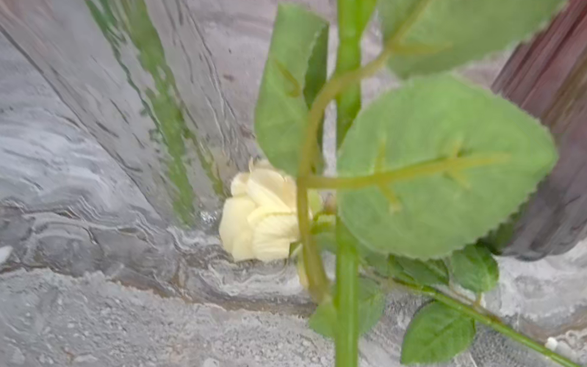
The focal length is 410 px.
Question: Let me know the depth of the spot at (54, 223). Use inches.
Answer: 12.6 in

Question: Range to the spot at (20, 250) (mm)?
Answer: 313 mm

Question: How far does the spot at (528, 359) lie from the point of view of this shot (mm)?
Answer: 228 mm

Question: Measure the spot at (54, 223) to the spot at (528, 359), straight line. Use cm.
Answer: 33.5 cm

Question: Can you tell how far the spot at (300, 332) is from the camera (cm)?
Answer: 25.7 cm

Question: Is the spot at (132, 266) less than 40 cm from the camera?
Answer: Yes

